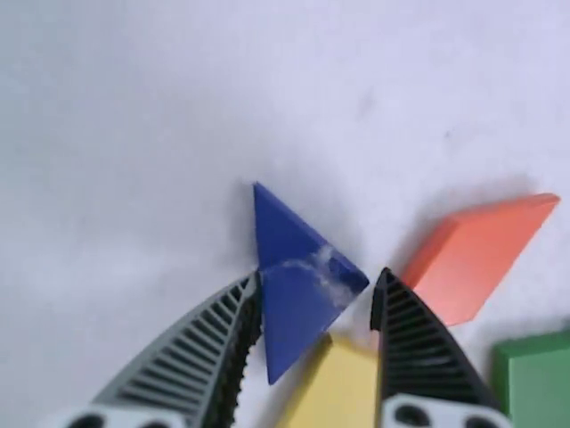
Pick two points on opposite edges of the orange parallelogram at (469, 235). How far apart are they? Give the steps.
Physical size: about 2.5 cm
Opposite edges: (445, 217), (510, 267)
Size in pixels = sqrt((510 - 445)^2 + (267 - 217)^2) = 82 px
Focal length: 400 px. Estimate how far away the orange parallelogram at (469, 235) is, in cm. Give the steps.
Depth = focal length * physical size / size in pixels = 400 * 2.5 / 82 = 12.2 cm
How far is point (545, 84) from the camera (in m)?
0.123
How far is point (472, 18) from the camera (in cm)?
11.8
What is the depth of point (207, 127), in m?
0.121
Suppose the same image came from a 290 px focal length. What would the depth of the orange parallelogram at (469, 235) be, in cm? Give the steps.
Depth = focal length * physical size / size in pixels = 290 * 2.5 / 82 = 8.8 cm
